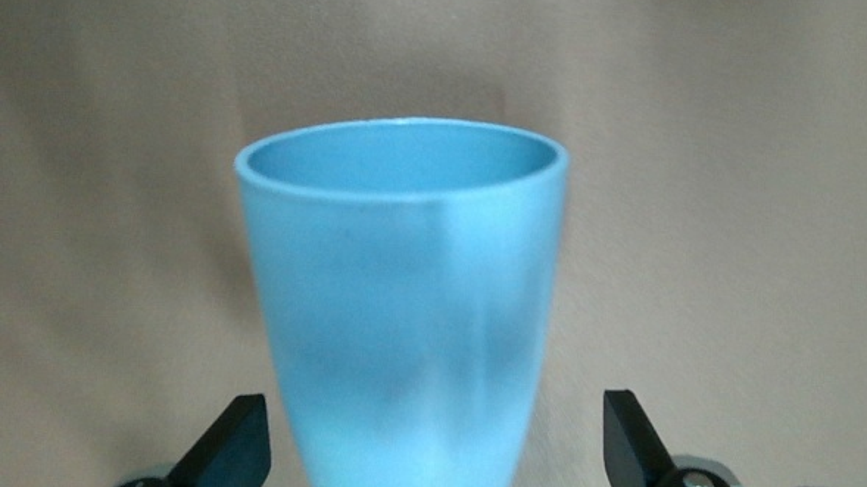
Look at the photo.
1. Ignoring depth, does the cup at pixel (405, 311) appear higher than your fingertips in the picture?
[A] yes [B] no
A
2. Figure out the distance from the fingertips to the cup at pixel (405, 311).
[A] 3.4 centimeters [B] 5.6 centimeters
B
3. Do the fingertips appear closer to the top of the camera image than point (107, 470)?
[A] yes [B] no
A
